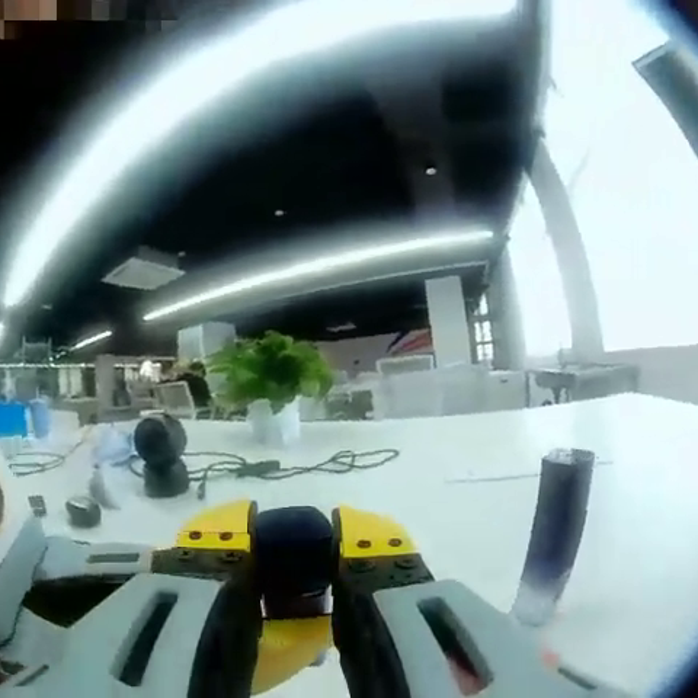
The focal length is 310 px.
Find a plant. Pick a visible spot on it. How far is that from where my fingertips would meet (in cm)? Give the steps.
Where the fingertips would meet: pixel (332, 486), depth: about 12.8 cm
Plant: pixel (272, 367), depth: about 81.0 cm
Forward = object depth - fingertip depth = 81.0 - 12.8 = 68.2 cm
Right of the fingertips: about -10.2 cm
Down from the fingertips: about -3.8 cm
Distance = sqrt(forward^2 + right^2 + down^2) = sqrt(68.2^2 + (-10.2)^2 + (-3.8)^2) = 69.1 cm
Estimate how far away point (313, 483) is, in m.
0.510
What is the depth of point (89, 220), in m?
2.327
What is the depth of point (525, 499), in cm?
29.4
